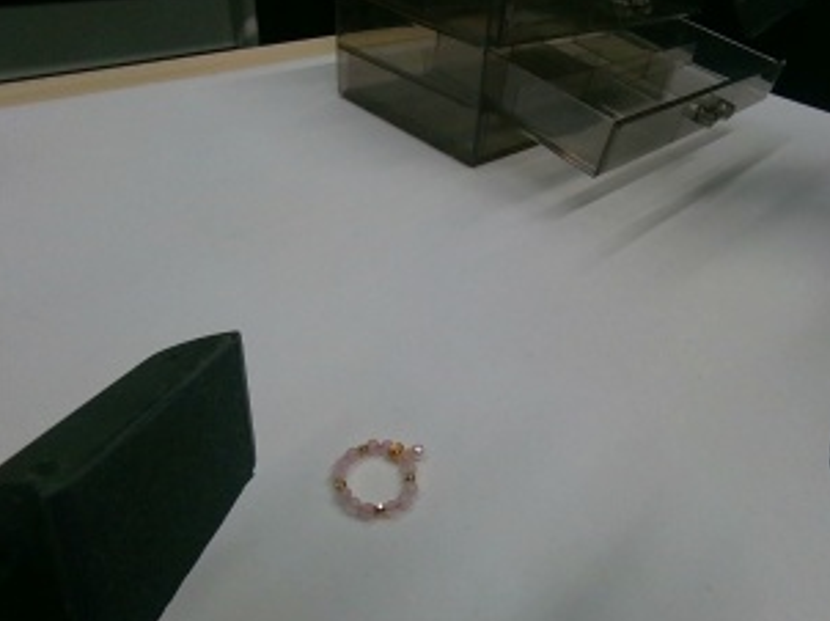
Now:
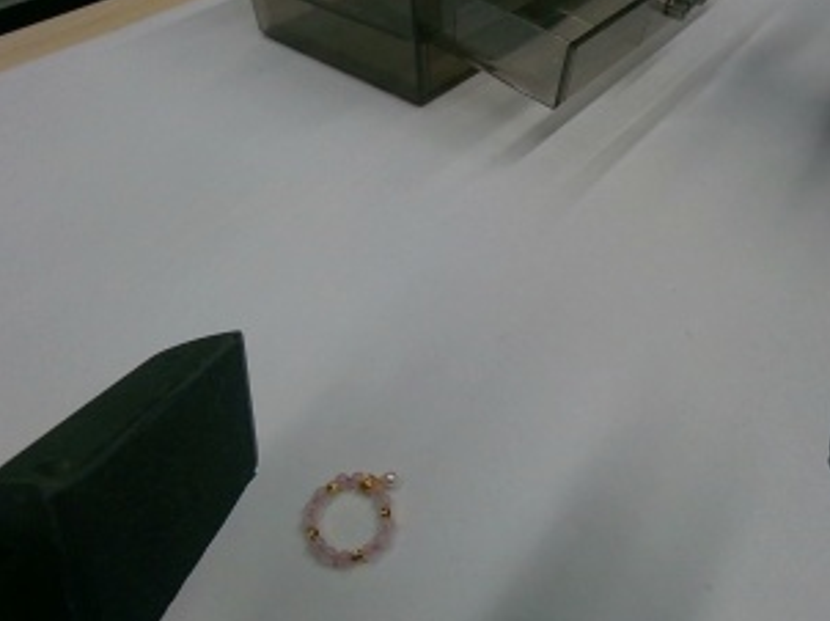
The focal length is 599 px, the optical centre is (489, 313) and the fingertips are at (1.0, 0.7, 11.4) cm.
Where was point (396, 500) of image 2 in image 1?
[420, 469]
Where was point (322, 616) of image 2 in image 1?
[342, 559]
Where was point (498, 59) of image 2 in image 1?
[552, 130]
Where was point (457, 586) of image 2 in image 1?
[472, 550]
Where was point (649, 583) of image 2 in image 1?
[655, 574]
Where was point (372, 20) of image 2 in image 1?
[443, 90]
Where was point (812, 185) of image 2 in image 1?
[816, 271]
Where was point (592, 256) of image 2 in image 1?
[618, 301]
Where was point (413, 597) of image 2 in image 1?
[430, 554]
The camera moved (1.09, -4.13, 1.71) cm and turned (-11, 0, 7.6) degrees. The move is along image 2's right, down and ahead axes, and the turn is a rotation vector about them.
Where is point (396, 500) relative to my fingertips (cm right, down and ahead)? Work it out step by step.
Same point in image 1: (420, 469)
Lens distortion: small
Without the rotation = (420, 469) rotated by (11, 0, -7.6) degrees = (435, 358)
Disparity in y = 358 - 500 = -142 px
Pixels from centre = 358 - 313 = 45 px
Depth = (focal length × move down - pixels from centre × move ahead) / disparity = (599 × (-4.13) - 45 × 1.71) / (-142) = (-2473.87 - 76.95) / (-142) = -2550.82 / (-142) = 18.0 cm
Right of the camera = (x - centre x) × depth / focal length = (396 - 489) × 18.0 / 599 = -2.8 cm
Down from the camera = (y - centre y) × depth / focal length = (500 - 313) × 18.0 / 599 = 5.6 cm
Offset = (right, down, depth) - fingertips = (-2.8, 5.6, 18.0) - (1.0, 0.7, 11.4) = (-3.8, 4.9, 6.6) cm
Between the fingers? no
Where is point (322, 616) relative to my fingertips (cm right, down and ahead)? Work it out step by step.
Same point in image 1: (342, 559)
Lens distortion: small
Without the rotation = (342, 559) rotated by (11, 0, -7.6) degrees = (375, 449)
Disparity in y = 449 - 616 = -167 px
Pixels from centre = 449 - 313 = 136 px
Depth = (focal length × move down - pixels from centre × move ahead) / disparity = (599 × (-4.13) - 136 × 1.71) / (-167) = (-2473.87 - 232.56) / (-167) = -2706.43 / (-167) = 16.2 cm
Right of the camera = (x - centre x) × depth / focal length = (322 - 489) × 16.2 / 599 = -4.5 cm
Down from the camera = (y - centre y) × depth / focal length = (616 - 313) × 16.2 / 599 = 8.2 cm
Offset = (right, down, depth) - fingertips = (-4.5, 8.2, 16.2) - (1.0, 0.7, 11.4) = (-5.5, 7.5, 4.8) cm
Between the fingers? no
